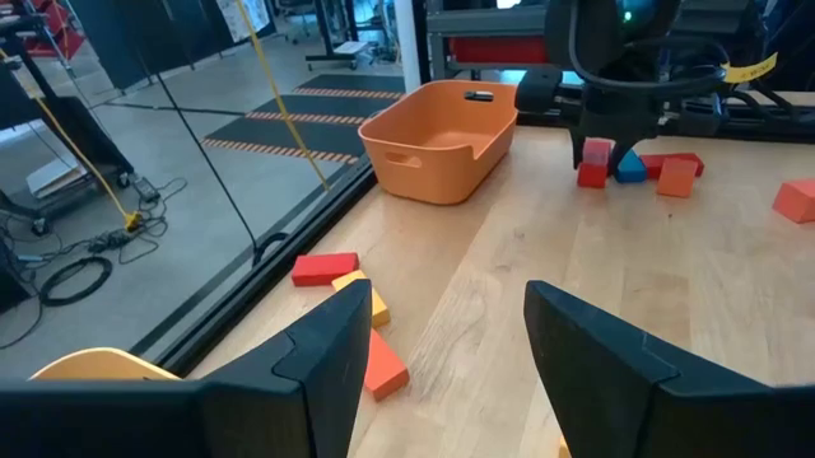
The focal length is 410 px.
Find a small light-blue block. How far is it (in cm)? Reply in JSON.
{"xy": [629, 173], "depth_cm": 46.0}
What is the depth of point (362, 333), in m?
0.093
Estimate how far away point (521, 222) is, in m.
0.433
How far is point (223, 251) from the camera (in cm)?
188.7
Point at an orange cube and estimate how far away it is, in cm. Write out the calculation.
Pixel: (793, 204)
Edges: (793, 181), (793, 220)
Size in the image = 220 − 181 = 39 px
Actual size ≈ 3.6 cm
Distance from the camera = focal length × actual size ÷ size in the image = 410 × 3.6 ÷ 39 = 37.8 cm
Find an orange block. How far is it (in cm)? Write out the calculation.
Pixel: (675, 185)
Edges: (672, 195), (681, 159)
Size in the image = √((681 − 672)² + (195 − 159)²) = 37 px
Actual size ≈ 3.8 cm
Distance from the camera = focal length × actual size ÷ size in the image = 410 × 3.8 ÷ 37 = 42.1 cm
